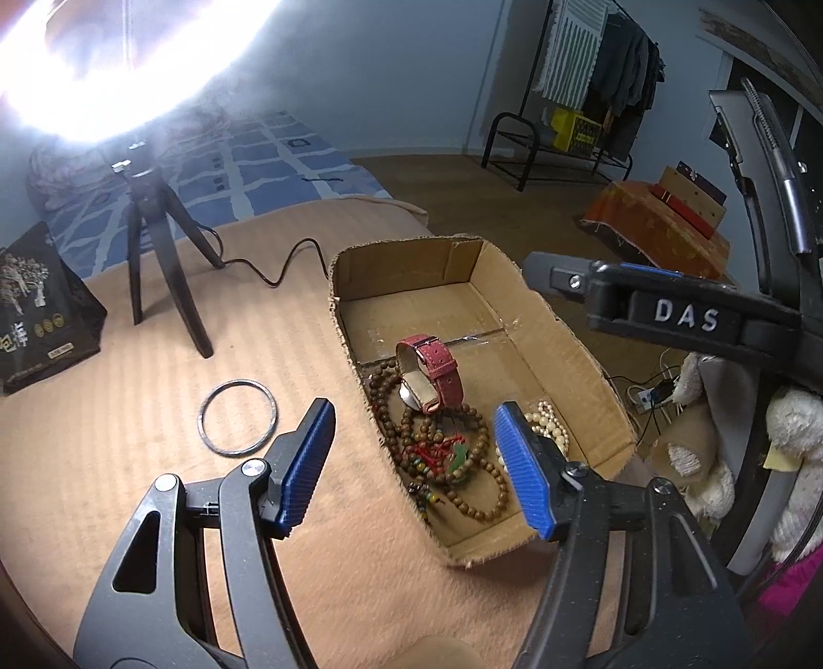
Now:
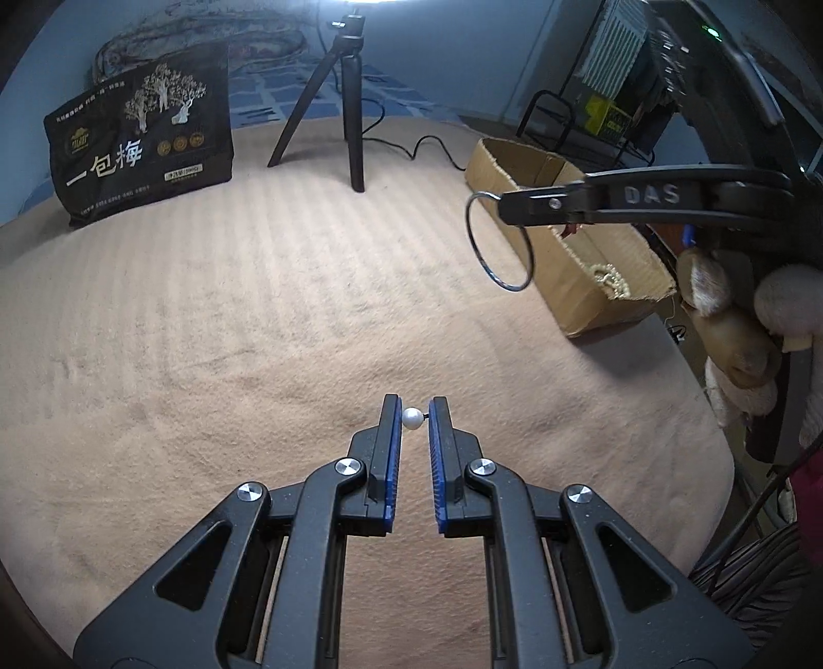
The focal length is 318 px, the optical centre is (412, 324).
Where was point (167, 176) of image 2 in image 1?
[51, 355]
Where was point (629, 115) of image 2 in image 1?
[598, 122]
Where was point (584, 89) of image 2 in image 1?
[546, 103]
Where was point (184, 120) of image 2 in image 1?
[42, 303]
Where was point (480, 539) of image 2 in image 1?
out of view
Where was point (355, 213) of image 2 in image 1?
[188, 399]
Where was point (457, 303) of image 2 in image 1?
hidden
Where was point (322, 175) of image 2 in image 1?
[172, 337]
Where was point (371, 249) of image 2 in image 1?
[195, 459]
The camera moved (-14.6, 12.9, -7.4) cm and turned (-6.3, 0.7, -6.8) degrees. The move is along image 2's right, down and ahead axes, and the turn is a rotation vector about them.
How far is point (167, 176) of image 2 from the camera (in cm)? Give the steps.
In image 1: (51, 355)
Lens distortion: too large to triangulate
Depth by eye ≈ 24.2 cm
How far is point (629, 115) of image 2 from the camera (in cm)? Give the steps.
In image 1: (598, 122)
Lens distortion: too large to triangulate
Depth by eye ≈ 153.0 cm
